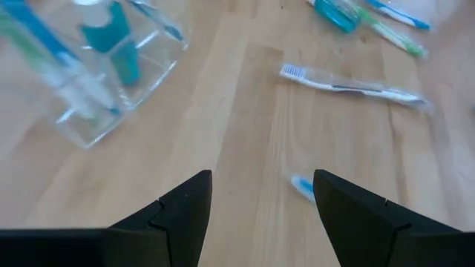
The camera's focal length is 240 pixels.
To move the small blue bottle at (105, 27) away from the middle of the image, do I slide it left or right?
left
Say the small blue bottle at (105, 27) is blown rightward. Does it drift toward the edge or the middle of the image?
the middle
